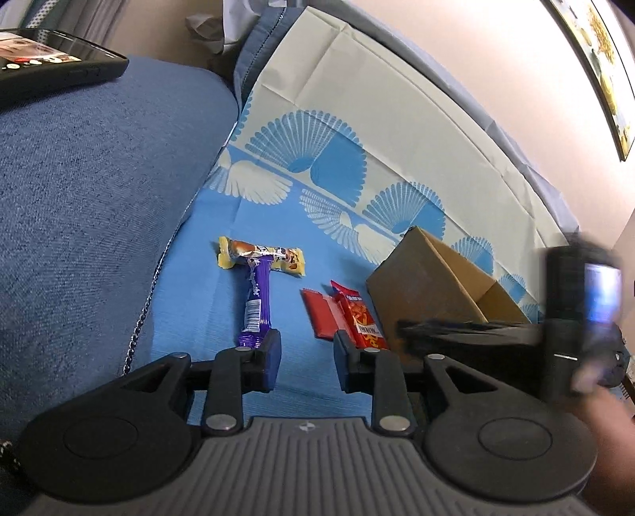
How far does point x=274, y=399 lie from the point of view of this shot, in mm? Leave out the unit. 229
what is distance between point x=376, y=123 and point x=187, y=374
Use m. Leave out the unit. 0.661
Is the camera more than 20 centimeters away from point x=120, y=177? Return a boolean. False
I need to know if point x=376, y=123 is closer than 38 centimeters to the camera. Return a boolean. False
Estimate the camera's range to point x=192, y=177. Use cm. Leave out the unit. 22.8
